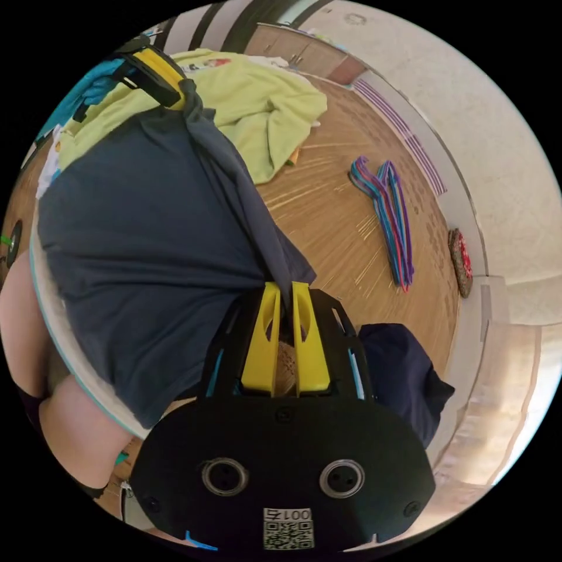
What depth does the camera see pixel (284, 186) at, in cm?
26.2 cm
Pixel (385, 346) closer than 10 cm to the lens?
no
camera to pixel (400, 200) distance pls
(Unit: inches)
16.9 in
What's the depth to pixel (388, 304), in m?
0.363 m
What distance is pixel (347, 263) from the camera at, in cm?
31.2 cm
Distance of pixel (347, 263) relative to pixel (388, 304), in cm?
17.3 cm
